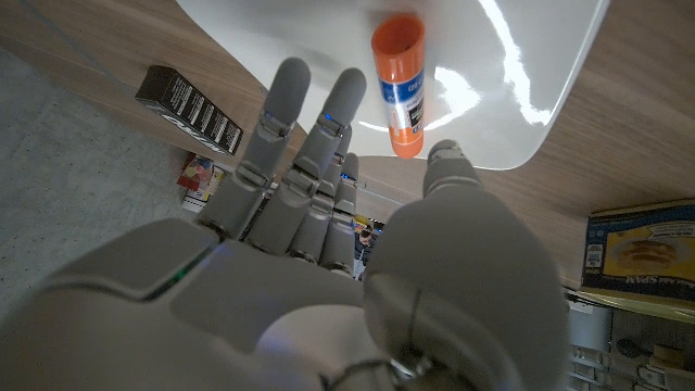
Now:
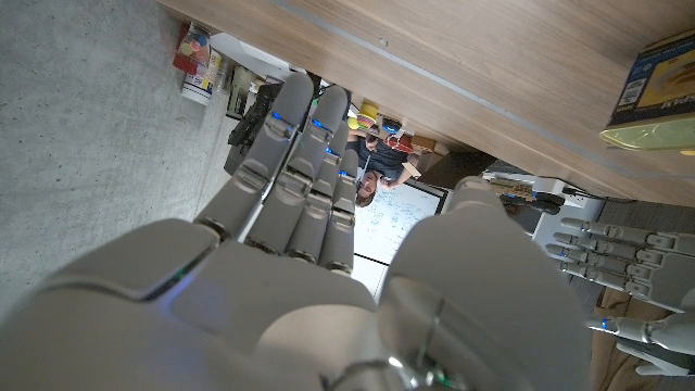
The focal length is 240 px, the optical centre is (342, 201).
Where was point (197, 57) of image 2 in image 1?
[199, 178]
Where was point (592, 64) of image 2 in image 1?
[551, 216]
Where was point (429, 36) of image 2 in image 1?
[401, 185]
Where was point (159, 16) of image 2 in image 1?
[170, 147]
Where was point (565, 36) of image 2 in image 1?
[519, 198]
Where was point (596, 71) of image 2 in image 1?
[557, 220]
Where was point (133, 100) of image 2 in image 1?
[131, 219]
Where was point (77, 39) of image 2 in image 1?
[90, 177]
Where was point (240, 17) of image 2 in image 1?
[238, 158]
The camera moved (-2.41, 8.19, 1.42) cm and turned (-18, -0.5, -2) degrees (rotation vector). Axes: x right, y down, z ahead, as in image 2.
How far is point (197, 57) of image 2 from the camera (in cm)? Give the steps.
Match in image 1: (199, 178)
Lens distortion: small, but non-square pixels can throw off triangulation
Depth ≈ 83.3 cm
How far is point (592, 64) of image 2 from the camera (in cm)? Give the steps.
Match in image 1: (551, 216)
Lens distortion: small, but non-square pixels can throw off triangulation
Depth ≈ 28.6 cm
